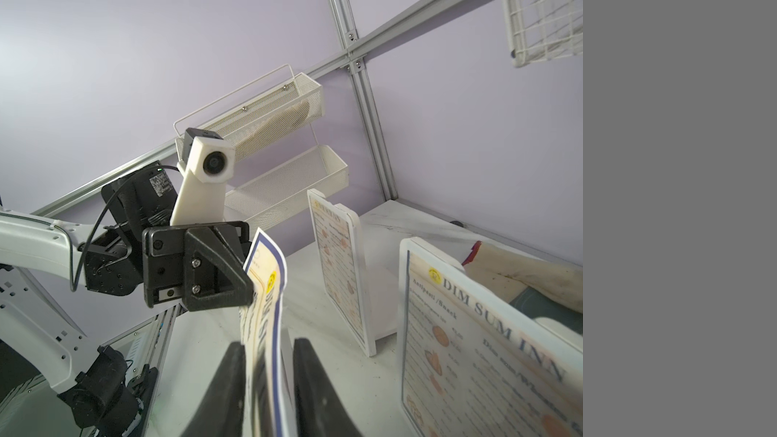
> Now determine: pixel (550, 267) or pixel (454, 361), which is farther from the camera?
pixel (550, 267)
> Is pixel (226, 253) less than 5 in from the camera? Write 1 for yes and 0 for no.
0
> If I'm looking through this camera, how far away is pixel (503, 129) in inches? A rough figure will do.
17 in
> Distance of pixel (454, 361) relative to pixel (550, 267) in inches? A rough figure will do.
12 in
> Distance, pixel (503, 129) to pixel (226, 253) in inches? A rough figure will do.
19 in
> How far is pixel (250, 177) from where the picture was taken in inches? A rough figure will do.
26 in
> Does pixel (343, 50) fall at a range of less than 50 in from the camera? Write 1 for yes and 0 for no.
1
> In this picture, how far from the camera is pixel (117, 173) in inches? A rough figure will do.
22 in
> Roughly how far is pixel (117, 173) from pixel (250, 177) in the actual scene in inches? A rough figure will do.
13 in
